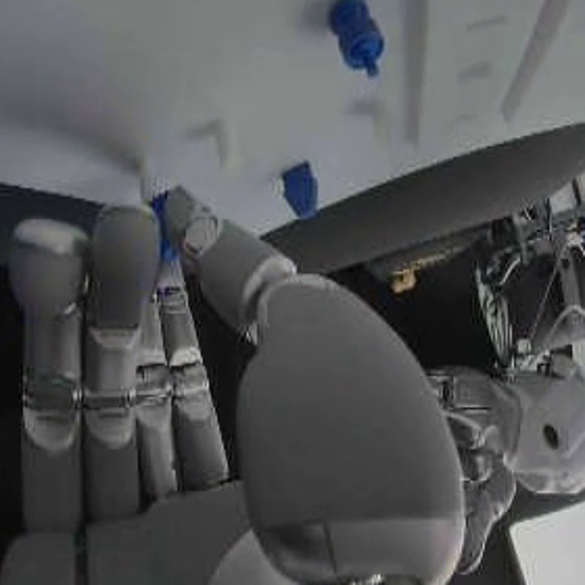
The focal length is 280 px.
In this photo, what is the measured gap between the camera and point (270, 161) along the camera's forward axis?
0.505 feet

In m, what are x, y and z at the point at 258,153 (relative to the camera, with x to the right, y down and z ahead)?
(-0.016, -0.059, 0.143)

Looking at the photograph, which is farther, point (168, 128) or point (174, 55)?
point (168, 128)

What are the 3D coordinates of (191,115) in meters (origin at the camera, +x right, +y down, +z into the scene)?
(-0.038, -0.058, 0.101)

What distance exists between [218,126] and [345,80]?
5.6cm

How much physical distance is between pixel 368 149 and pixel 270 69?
0.302ft

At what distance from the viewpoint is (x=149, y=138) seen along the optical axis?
4.03 inches

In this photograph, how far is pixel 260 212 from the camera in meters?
0.215

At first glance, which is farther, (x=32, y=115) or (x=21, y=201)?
(x=21, y=201)

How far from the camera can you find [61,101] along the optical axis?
2.53 inches

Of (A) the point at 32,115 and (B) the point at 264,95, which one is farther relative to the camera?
(B) the point at 264,95

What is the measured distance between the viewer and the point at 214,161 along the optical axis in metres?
0.136

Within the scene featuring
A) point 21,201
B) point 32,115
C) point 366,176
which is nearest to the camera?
point 32,115

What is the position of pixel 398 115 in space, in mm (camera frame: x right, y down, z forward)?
(59, -76, 140)

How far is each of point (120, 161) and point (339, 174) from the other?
140 mm

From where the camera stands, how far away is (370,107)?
13.0cm

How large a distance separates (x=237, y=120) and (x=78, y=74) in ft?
0.218

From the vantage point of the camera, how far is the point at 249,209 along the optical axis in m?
0.206

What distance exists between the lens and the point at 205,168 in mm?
139

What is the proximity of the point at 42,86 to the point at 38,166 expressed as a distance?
1.57 inches

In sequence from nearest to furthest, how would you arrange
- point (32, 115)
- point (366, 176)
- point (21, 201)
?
point (32, 115) < point (21, 201) < point (366, 176)

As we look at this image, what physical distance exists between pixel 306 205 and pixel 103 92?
11.5cm

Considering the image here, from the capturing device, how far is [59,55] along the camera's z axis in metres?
0.051
